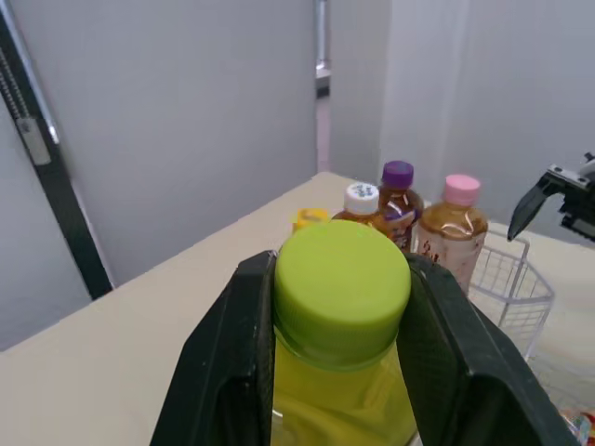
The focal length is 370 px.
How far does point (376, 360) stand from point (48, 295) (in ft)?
2.60

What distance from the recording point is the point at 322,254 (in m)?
0.09

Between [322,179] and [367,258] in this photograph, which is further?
[322,179]

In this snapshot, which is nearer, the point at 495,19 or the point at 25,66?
the point at 25,66

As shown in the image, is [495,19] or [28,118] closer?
[28,118]

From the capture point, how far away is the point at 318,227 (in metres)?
0.09

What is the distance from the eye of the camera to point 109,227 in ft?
2.50

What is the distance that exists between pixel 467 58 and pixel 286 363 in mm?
1062

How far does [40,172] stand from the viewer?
0.61 m

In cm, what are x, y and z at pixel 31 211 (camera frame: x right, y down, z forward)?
(-45.8, -2.3, 62.1)

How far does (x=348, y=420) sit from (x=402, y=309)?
41mm

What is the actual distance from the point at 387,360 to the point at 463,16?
1.07 metres

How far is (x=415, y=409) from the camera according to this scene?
74 mm

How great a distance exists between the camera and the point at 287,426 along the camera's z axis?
10.0 centimetres

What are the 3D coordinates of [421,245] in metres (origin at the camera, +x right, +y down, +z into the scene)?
(0.124, 0.022, 0.368)

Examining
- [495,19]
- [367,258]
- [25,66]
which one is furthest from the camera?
[495,19]

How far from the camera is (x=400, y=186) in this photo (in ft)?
1.22

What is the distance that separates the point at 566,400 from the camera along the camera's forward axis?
0.41 m

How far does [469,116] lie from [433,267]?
1.05 m

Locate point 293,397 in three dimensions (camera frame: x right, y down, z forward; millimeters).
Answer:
(-1, 43, 91)

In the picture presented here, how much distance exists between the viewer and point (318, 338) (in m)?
0.08

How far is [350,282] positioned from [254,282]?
21 millimetres

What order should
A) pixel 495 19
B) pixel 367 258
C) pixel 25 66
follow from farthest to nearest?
pixel 495 19 > pixel 25 66 > pixel 367 258
